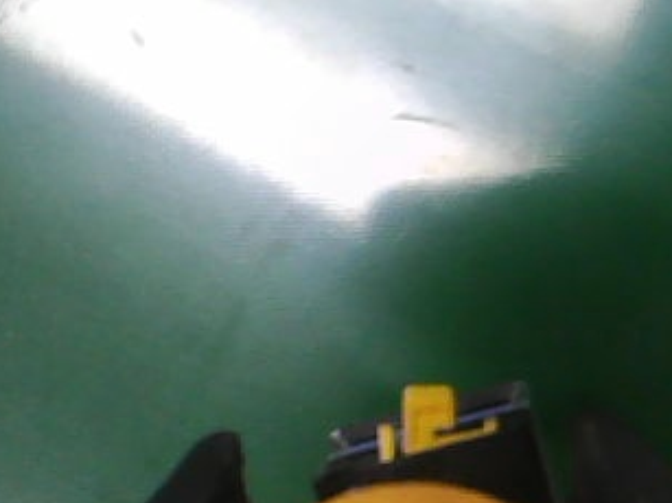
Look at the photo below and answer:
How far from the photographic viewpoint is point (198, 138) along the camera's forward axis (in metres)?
0.190

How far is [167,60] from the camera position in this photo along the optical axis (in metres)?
0.190

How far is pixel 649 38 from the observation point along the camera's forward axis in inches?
6.98

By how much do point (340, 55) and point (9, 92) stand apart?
59mm

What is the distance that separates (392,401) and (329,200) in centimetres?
3.7

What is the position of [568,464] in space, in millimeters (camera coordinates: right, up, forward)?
(40, -36, 182)

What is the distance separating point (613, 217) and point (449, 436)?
79mm

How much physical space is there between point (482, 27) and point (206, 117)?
0.051m

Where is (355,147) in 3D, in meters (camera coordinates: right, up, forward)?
(0.003, 0.018, 0.186)

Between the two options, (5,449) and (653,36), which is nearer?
(653,36)

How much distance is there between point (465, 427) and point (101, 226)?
0.322 feet

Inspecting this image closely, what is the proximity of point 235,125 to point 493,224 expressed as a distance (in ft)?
0.158

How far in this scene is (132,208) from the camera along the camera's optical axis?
192 mm

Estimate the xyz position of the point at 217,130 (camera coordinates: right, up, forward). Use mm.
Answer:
(-21, 21, 189)

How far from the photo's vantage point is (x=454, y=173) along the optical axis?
0.602 ft

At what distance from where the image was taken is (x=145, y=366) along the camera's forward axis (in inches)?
7.59

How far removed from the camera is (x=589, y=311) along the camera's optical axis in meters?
0.181

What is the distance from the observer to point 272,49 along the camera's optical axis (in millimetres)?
187

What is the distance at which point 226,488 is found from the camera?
101 millimetres
